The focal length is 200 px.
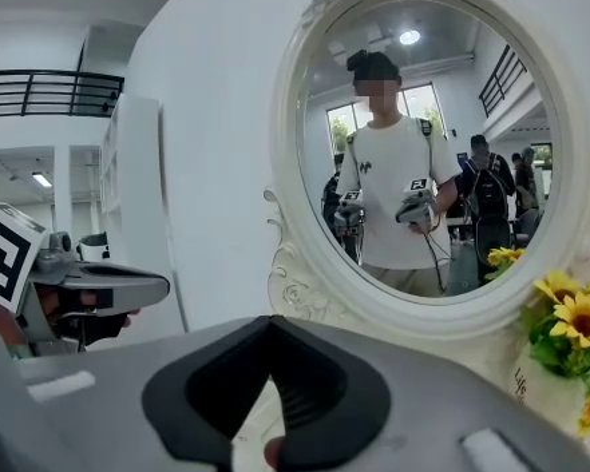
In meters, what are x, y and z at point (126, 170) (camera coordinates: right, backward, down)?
(-0.904, -0.834, -0.340)

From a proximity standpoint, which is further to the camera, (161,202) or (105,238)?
(105,238)

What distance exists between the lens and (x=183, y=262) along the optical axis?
0.95 m

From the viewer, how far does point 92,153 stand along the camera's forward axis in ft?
7.34

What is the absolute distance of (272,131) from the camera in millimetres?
380

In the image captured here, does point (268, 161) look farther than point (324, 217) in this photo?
Yes

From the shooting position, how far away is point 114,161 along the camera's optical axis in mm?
924

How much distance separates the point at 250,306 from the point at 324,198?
429 mm

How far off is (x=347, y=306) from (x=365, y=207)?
18.6 centimetres

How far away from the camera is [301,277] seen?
41.6cm

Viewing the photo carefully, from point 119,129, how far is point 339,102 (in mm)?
1168

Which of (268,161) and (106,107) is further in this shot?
(106,107)

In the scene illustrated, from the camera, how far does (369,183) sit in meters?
0.35

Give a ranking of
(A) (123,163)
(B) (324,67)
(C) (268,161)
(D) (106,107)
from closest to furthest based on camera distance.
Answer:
(B) (324,67)
(C) (268,161)
(A) (123,163)
(D) (106,107)

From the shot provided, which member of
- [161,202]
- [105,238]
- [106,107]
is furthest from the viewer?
[106,107]

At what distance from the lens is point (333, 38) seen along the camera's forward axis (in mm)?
301

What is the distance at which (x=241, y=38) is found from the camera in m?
0.44

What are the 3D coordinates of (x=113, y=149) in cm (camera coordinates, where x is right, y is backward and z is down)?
(-113.3, -89.9, -52.8)

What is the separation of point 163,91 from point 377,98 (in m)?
1.25

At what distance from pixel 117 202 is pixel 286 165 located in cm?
110.7

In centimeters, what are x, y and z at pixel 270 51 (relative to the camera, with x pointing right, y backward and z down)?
(-5.0, -39.1, -46.7)

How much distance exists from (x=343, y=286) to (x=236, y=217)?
0.38 metres

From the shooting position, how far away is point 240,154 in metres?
0.53
